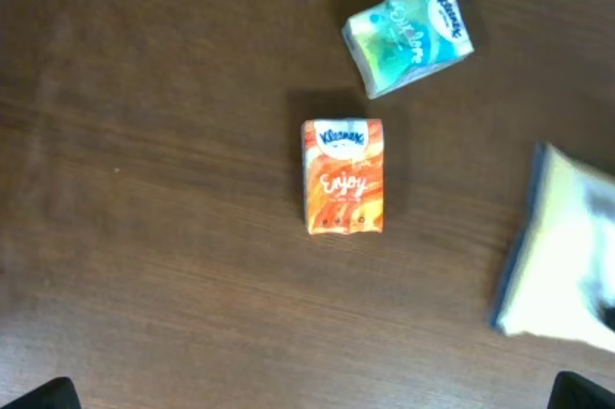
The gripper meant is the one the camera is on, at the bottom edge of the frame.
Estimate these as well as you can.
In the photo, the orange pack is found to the right of the gripper.
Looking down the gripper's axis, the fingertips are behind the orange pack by 23.2 cm.
